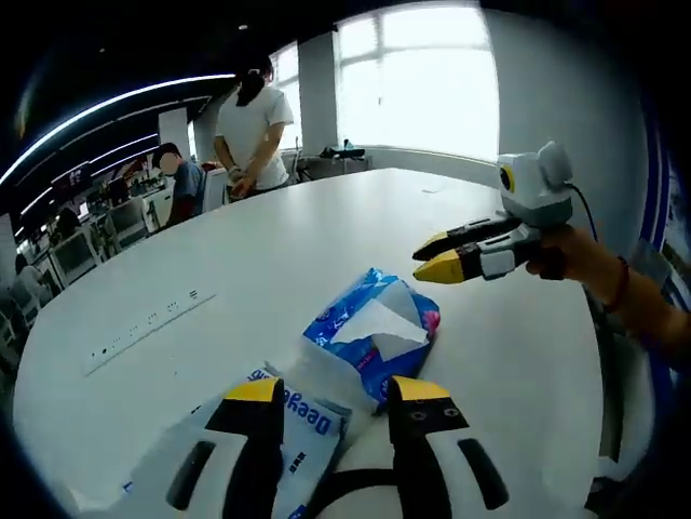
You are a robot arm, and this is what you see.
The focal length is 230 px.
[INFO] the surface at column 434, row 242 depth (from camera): 9.4 inches
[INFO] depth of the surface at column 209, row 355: 8.8 inches
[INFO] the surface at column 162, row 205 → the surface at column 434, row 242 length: 135.9 inches
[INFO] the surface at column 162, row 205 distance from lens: 91.3 inches
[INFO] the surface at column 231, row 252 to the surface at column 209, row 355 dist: 11.0 inches
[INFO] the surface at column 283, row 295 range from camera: 12.6 inches
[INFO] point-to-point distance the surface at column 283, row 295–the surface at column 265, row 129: 47.2 inches
